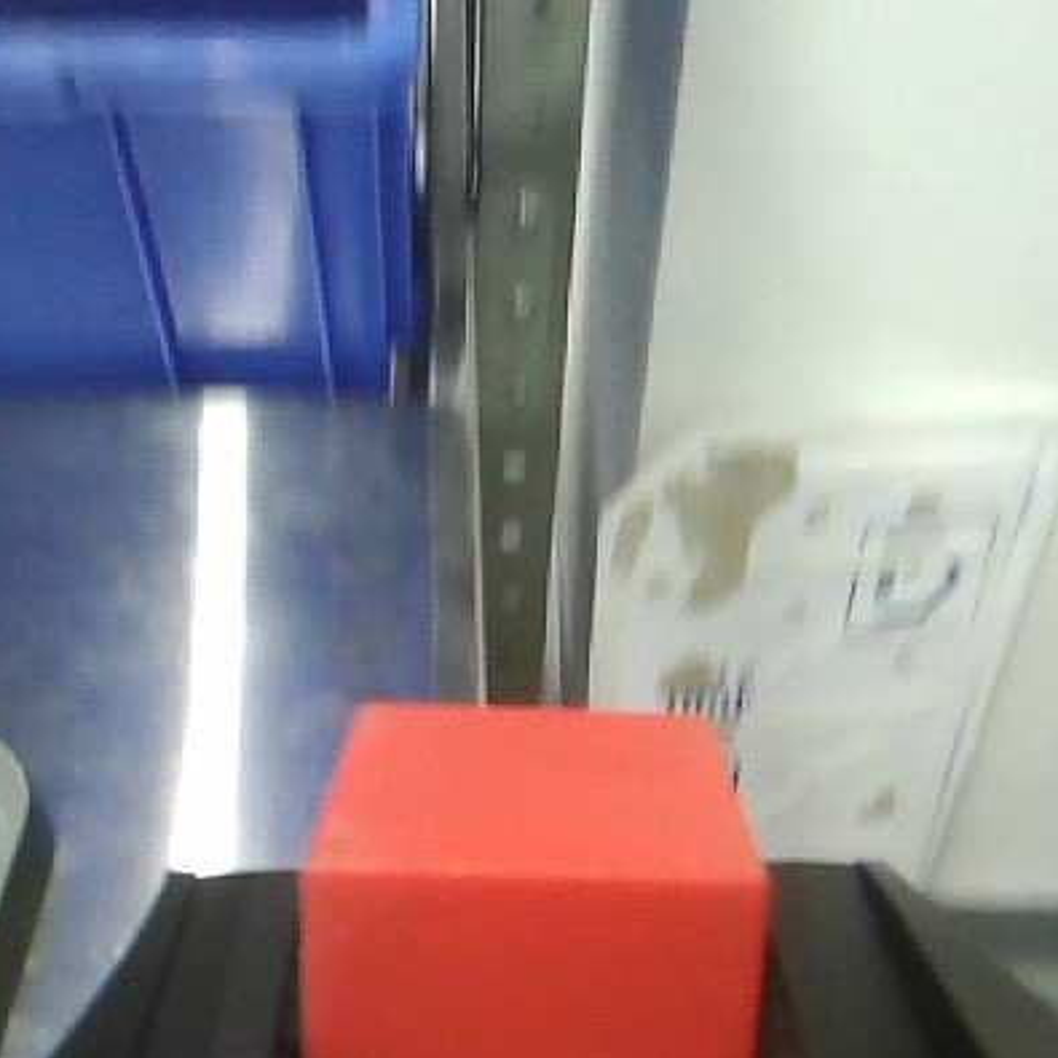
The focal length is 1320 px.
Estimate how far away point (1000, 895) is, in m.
1.127
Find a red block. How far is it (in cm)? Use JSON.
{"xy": [539, 890], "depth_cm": 10.0}
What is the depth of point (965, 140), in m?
0.686
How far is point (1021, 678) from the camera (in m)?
0.966
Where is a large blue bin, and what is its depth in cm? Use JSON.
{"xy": [4, 194], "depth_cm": 46.9}
